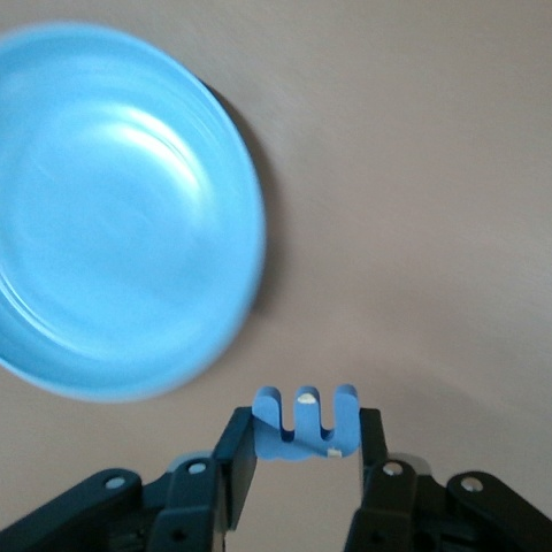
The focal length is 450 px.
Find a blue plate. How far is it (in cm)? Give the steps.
Position in the image: (114, 209)
Opposite edges: (113, 31), (113, 399)
Apparent size = 399 − 31 = 368 px
Actual size ≈ 19.8 cm
Distance from the camera = focal length × actual size / apparent size = 450 × 19.8 / 368 = 24.2 cm
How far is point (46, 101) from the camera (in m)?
0.245
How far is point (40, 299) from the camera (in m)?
0.269
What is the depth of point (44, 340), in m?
0.267
